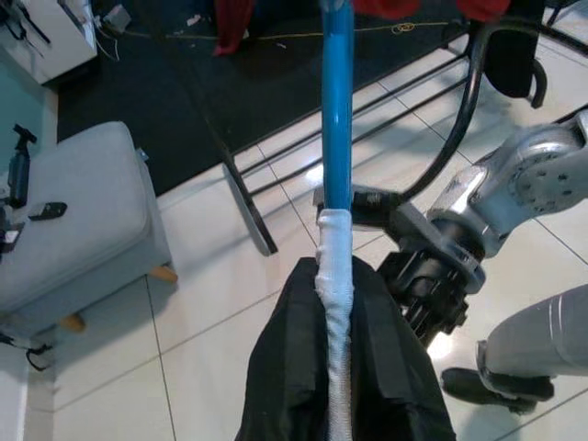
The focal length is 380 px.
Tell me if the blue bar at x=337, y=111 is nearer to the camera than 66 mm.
No
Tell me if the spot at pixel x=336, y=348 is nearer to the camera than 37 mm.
No
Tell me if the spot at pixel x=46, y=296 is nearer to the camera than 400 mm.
No
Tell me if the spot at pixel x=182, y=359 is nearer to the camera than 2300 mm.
Yes
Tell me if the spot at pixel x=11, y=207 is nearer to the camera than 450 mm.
No
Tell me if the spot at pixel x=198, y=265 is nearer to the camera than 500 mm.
No
